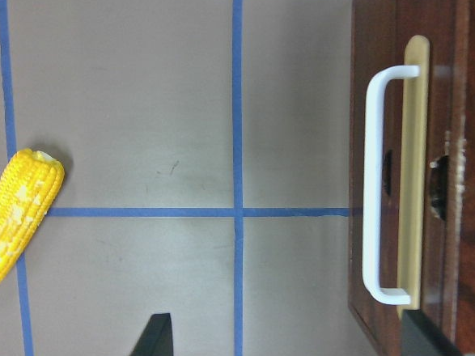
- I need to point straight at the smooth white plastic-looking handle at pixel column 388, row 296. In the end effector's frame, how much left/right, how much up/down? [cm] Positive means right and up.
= 8.1, -3.3
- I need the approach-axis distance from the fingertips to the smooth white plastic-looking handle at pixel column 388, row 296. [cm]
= 10.3
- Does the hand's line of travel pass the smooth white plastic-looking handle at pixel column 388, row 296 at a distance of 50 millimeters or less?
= No.
